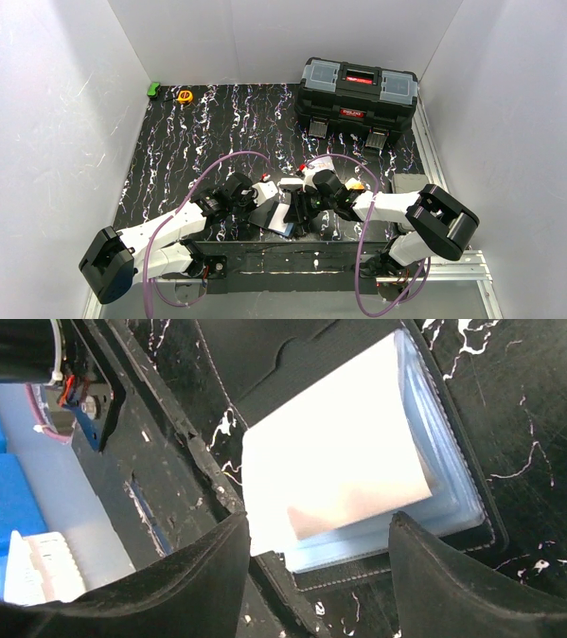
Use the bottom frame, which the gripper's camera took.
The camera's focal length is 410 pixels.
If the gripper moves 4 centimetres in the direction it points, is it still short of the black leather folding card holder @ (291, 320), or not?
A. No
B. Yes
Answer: B
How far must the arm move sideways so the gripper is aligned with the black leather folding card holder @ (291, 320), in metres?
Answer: 0.012 metres to the left
